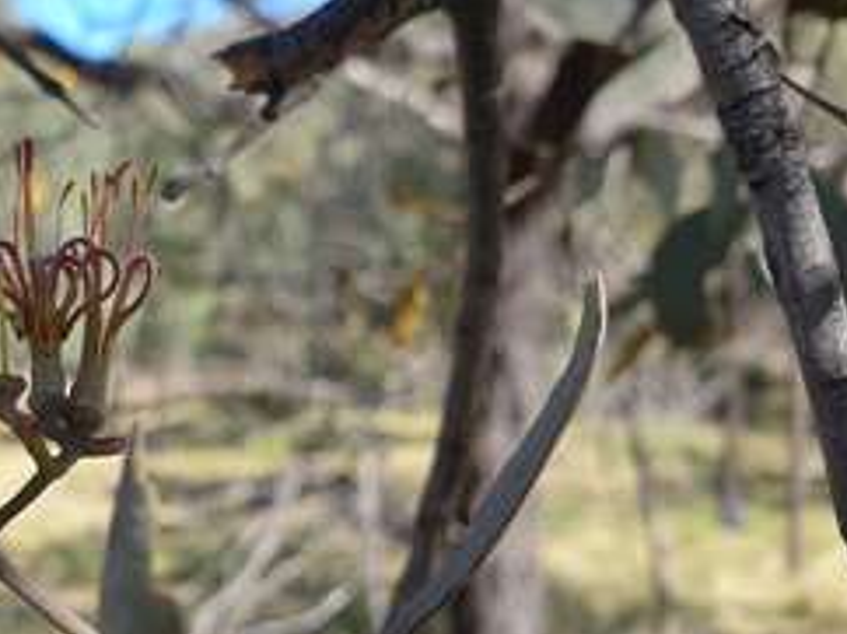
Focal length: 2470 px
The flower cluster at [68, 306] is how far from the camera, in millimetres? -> ~327 millimetres
